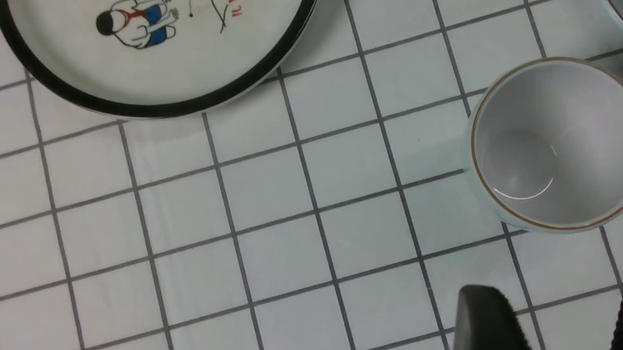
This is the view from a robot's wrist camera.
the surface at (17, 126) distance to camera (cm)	32.8
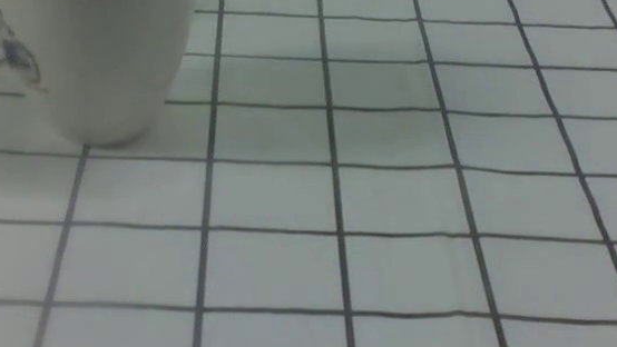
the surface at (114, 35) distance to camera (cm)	35.0
